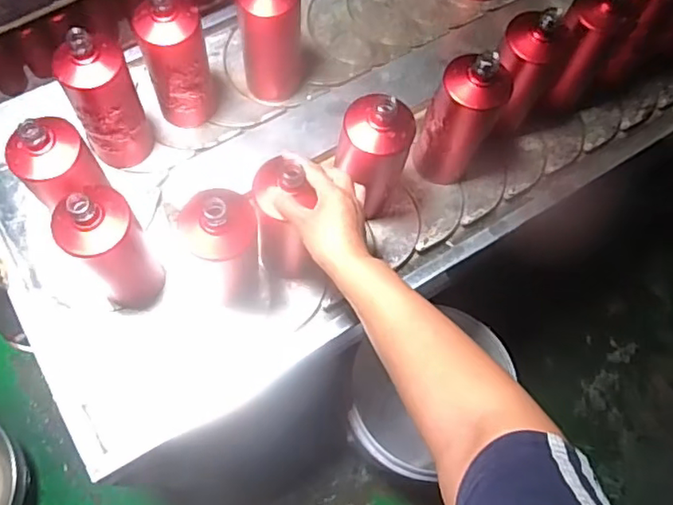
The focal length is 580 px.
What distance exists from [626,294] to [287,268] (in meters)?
1.080

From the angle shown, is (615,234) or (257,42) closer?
(257,42)

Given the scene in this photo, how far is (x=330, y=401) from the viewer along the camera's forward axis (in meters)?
1.330

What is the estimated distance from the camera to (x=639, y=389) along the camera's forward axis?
1443 mm

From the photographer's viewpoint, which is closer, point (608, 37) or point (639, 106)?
point (608, 37)

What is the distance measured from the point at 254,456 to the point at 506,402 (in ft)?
3.170

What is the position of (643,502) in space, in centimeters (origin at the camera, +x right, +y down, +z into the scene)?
(66.9, 54.6, 132.4)

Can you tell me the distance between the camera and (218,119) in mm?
854

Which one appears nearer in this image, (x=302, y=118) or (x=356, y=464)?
(x=302, y=118)

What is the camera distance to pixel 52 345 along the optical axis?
0.696m

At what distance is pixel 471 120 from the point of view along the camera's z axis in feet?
2.417

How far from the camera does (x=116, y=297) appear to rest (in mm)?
710

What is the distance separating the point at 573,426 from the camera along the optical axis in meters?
1.468

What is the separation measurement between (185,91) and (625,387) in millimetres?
1249

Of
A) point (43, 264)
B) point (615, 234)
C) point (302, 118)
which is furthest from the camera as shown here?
point (615, 234)

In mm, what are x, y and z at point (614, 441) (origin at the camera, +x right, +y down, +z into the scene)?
(645, 440, 1404)

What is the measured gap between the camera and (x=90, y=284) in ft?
2.534

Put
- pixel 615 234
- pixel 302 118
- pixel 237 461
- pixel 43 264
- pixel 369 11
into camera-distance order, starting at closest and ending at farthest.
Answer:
1. pixel 43 264
2. pixel 302 118
3. pixel 369 11
4. pixel 237 461
5. pixel 615 234

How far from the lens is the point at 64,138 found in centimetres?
62.2

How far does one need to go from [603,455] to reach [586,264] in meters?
0.457

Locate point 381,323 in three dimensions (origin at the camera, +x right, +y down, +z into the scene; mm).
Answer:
(37, 59, 490)

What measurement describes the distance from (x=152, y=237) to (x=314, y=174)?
0.293 m

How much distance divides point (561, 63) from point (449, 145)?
7.24 inches
